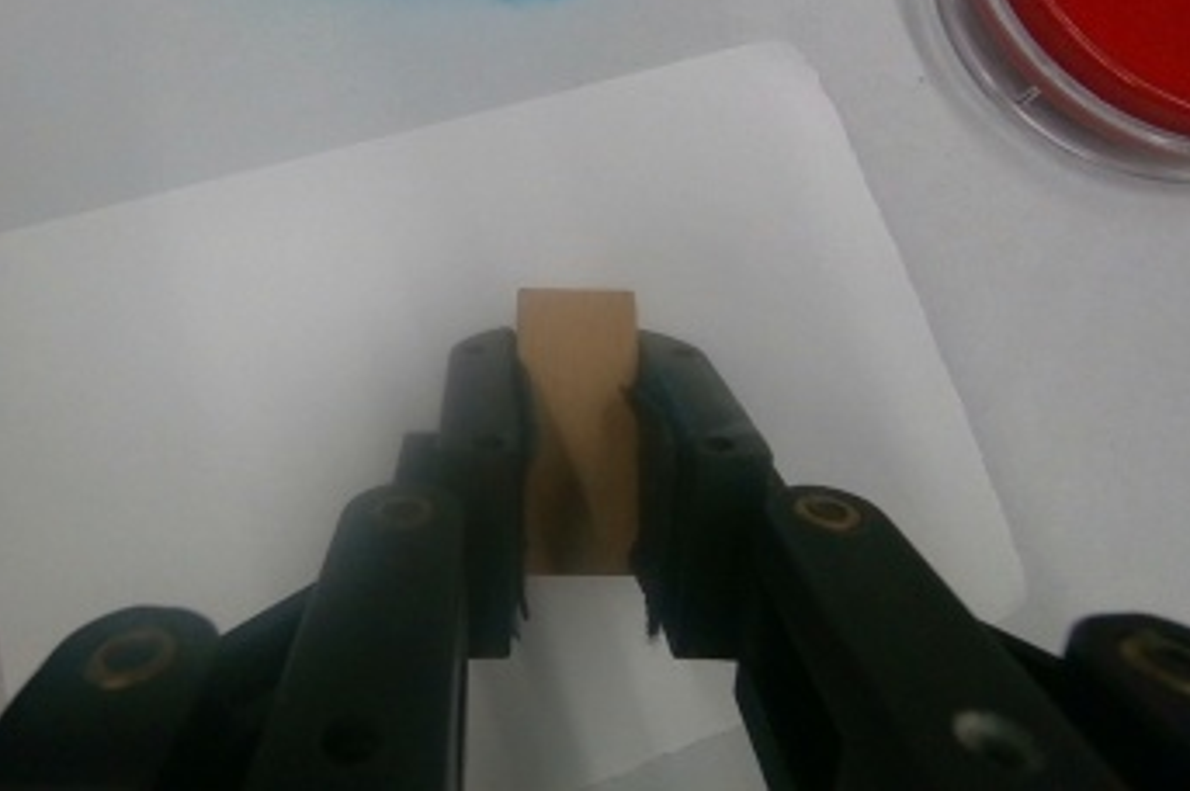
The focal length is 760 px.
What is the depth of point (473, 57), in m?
0.13
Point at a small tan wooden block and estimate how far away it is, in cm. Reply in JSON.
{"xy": [574, 428], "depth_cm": 9.2}
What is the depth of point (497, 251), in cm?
12.1
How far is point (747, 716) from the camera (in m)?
0.07
